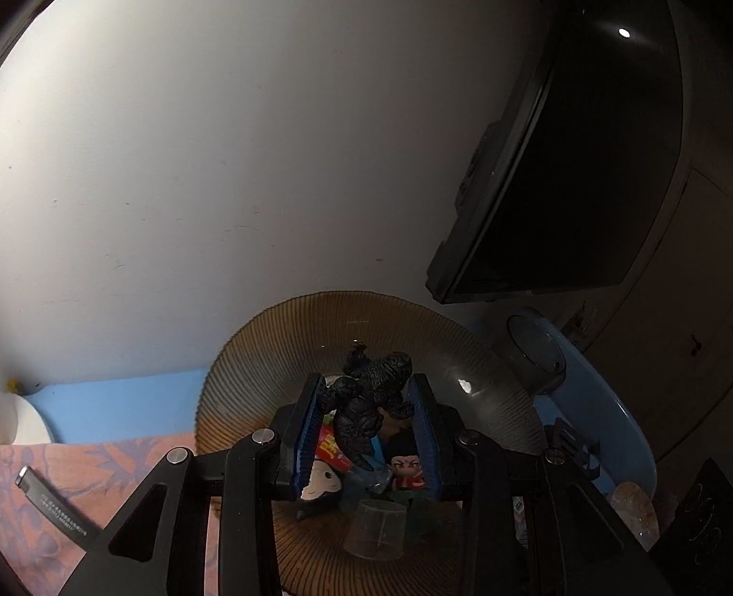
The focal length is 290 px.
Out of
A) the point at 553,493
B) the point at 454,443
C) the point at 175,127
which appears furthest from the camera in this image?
the point at 175,127

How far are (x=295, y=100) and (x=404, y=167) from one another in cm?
10.2

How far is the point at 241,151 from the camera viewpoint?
15.5 centimetres

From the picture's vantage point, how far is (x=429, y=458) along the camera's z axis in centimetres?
7.3

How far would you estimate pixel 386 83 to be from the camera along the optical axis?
0.165 metres

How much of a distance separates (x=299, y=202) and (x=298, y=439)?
0.544 ft

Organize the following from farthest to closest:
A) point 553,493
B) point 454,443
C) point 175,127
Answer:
point 175,127 → point 454,443 → point 553,493

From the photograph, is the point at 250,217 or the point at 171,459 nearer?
the point at 171,459

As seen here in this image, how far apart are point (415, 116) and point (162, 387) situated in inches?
11.66

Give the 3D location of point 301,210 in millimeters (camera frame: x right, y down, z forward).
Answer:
(-47, -64, 201)

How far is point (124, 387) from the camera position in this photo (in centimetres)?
17.3

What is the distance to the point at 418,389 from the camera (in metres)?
0.104

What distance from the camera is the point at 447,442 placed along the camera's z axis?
75mm

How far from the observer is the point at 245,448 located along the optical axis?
6.7cm

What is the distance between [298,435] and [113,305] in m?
0.201

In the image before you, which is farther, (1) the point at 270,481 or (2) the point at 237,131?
(2) the point at 237,131

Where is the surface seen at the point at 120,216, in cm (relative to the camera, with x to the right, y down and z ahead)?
(-15.9, -5.5, 13.4)

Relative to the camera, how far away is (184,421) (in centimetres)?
17.7

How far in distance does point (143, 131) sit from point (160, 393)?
195 millimetres

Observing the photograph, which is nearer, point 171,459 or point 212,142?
point 171,459

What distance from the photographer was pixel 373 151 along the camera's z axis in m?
0.197

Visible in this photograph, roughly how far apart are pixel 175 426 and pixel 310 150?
0.735 feet

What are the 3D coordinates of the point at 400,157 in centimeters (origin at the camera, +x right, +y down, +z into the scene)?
(2.7, -11.0, 20.9)
